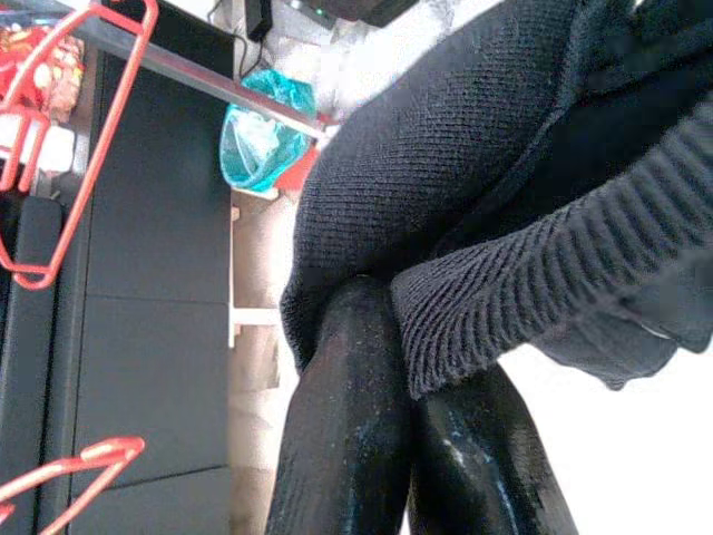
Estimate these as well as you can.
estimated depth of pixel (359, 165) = 3.3in.
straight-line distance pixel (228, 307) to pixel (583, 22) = 38.7in.
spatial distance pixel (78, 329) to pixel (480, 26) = 35.6in.
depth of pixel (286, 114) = 25.5in.
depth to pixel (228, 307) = 39.2in.
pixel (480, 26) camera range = 3.2in.
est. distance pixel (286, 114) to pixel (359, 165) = 23.9in.
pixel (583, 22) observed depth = 3.1in.
